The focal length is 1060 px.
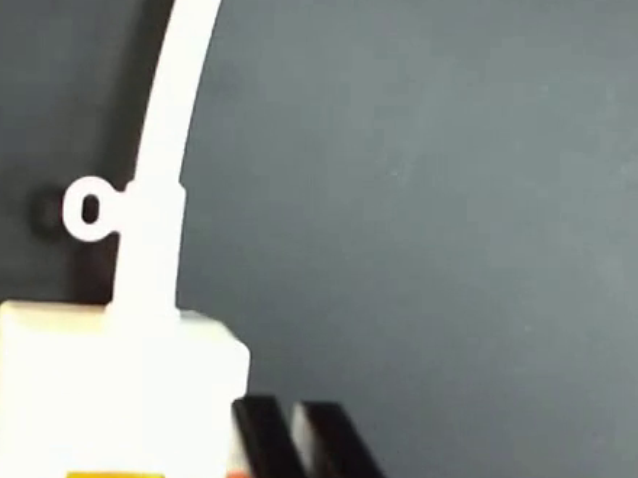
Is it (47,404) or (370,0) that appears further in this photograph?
(370,0)

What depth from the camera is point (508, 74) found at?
272 millimetres

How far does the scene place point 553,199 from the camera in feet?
0.919

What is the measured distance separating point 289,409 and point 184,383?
52 millimetres

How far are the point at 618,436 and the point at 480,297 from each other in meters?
0.057

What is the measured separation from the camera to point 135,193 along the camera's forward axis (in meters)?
0.232

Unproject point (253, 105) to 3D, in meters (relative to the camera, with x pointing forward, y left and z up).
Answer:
(0.250, 0.016, 0.031)

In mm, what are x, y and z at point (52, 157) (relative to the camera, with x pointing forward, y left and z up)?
(235, 59, 19)

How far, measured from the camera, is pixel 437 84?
0.266 meters

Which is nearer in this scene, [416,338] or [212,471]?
[212,471]

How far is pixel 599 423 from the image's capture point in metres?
0.293

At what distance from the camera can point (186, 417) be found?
0.215 meters

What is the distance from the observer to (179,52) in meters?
0.239

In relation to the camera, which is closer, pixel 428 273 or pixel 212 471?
pixel 212 471

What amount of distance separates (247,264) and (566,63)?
9.0 centimetres

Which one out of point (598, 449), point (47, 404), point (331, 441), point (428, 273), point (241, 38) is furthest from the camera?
point (598, 449)

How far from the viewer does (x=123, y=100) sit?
239 millimetres

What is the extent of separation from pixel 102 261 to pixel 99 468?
0.171 feet

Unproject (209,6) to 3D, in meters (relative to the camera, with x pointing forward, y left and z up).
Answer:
(0.241, 0.025, 0.051)

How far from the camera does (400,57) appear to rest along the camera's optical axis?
0.262 m

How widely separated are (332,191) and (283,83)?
2.8 cm

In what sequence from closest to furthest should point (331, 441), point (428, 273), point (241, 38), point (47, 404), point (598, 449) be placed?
point (331, 441)
point (47, 404)
point (241, 38)
point (428, 273)
point (598, 449)
